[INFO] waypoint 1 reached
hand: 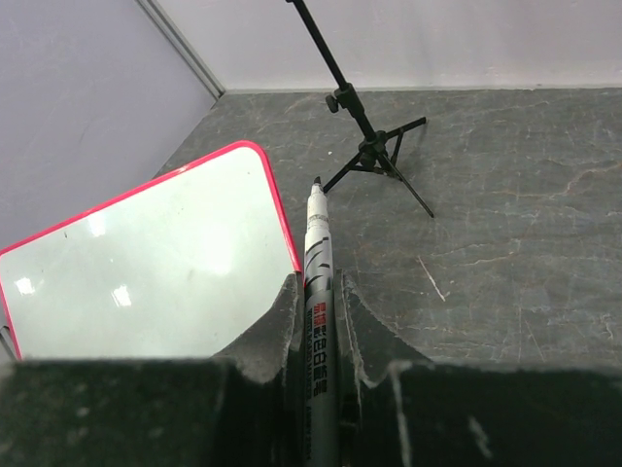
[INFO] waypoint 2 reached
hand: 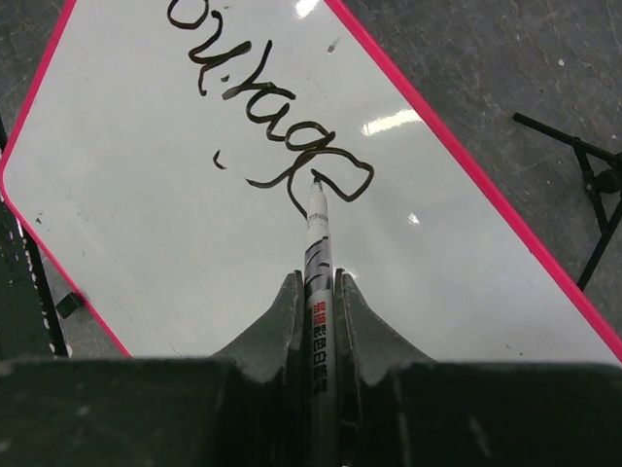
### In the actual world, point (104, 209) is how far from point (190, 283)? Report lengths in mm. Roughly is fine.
77

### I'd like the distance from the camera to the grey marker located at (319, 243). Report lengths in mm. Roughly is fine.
151

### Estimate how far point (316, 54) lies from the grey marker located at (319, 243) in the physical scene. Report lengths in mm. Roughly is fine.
102

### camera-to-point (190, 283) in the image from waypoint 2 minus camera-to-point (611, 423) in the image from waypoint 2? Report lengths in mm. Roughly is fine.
250

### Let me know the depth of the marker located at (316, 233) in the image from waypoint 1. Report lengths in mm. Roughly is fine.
157

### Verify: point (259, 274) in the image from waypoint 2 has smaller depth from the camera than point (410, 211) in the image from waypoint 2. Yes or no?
No.

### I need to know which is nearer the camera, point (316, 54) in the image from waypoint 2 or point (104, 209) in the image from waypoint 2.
point (316, 54) in the image from waypoint 2

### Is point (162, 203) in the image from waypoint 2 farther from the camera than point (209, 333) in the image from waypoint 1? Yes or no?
No.

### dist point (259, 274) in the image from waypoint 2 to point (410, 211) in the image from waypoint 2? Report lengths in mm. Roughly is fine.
100

